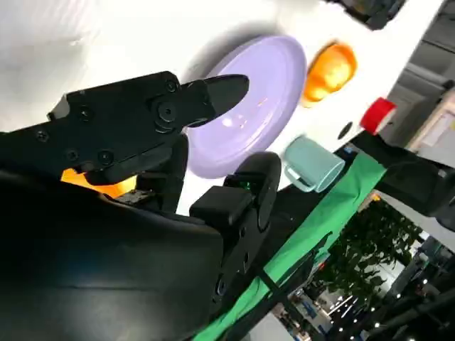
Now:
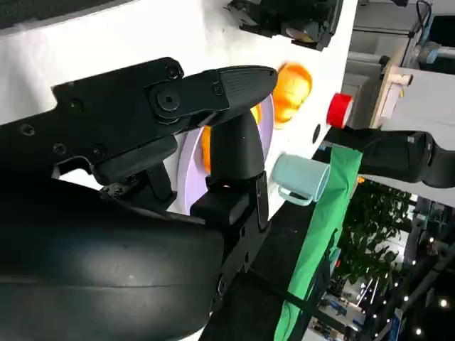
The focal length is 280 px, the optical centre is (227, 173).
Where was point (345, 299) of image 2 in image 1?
[319, 304]
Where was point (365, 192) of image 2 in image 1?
[375, 212]
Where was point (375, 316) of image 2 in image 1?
[341, 330]
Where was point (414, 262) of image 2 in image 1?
[398, 295]
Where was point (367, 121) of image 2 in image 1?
[405, 141]
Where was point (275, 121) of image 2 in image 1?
[303, 96]
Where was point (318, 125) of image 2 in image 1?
[350, 123]
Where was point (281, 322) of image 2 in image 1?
[247, 293]
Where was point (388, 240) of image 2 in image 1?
[381, 265]
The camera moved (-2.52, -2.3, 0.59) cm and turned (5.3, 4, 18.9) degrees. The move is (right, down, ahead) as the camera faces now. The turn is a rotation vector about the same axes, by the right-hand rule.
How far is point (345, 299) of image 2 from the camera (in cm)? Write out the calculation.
Same point in image 1: (319, 304)
Lens distortion: small
With the camera's turn undone = (319, 304) rotated by (-5.3, -4, -18.9) degrees = (344, 298)
Shift in x = 344 - 345 = -1 px, too small to triangulate
Depth ~ 433.2 cm
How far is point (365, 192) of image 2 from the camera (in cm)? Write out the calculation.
Same point in image 1: (375, 212)
Lens distortion: small
With the camera's turn undone = (375, 212) rotated by (-5.3, -4, -18.9) degrees = (361, 190)
Shift in x = 361 - 365 = -4 px, too small to triangulate
Depth ~ 394.1 cm
